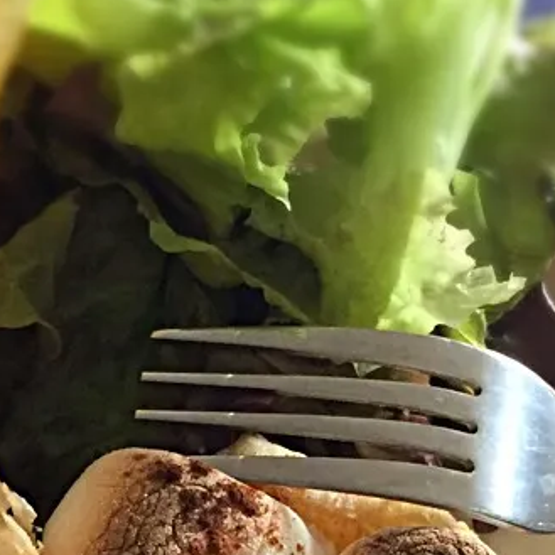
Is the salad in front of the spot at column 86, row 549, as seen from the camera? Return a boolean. false
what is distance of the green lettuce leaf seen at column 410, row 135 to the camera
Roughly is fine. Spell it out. fourteen inches
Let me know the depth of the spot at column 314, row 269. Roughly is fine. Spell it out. fourteen inches
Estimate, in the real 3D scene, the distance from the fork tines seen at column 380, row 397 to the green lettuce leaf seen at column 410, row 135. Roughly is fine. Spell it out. two inches
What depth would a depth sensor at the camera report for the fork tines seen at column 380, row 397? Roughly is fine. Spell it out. thirteen inches
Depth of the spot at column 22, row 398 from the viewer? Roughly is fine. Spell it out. fourteen inches
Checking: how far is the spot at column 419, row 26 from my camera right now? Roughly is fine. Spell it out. fourteen inches
